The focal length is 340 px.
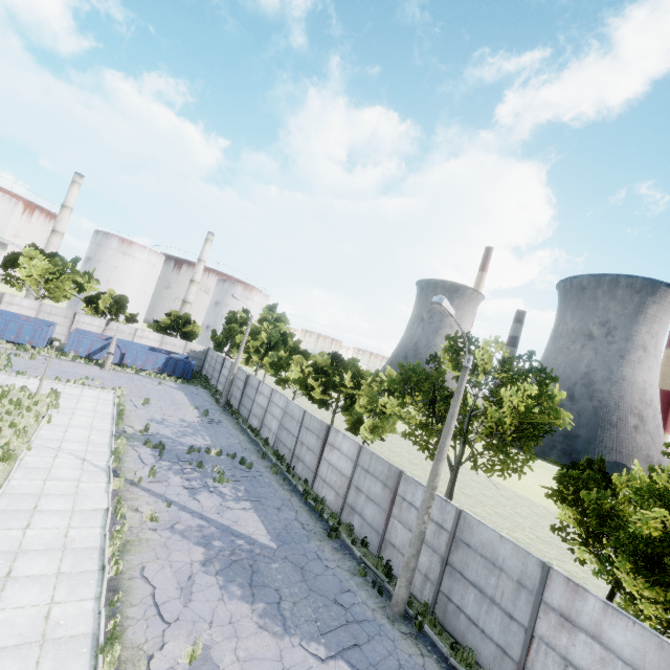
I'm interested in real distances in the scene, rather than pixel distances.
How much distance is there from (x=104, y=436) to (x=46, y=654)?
12395 mm

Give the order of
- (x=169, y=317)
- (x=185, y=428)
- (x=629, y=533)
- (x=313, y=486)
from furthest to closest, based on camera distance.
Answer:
(x=169, y=317) > (x=185, y=428) > (x=313, y=486) > (x=629, y=533)

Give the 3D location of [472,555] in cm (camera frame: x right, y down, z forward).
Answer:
(454, 726, 1104)

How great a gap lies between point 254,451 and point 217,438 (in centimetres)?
275

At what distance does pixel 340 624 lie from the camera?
389 inches

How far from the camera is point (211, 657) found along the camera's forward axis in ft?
25.1

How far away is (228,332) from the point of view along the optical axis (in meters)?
45.8

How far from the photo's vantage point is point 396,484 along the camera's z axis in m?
14.3

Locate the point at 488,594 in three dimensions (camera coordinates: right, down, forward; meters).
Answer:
(4.74, 8.01, 10.35)

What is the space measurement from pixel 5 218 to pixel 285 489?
74221mm

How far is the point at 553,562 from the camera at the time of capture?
19.3 meters

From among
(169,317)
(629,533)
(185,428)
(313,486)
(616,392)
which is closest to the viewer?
(629,533)

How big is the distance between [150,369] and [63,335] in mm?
11116

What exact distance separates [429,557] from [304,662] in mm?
5669

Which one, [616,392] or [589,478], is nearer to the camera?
[589,478]

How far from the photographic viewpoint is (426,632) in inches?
420

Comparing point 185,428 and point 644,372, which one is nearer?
point 185,428

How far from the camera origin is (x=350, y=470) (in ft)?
55.1

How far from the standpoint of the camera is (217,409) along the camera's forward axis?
29578 mm

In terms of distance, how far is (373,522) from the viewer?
579 inches

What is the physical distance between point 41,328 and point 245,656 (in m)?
34.7

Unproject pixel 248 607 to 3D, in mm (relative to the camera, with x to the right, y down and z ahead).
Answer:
(-2451, 7740, 9508)
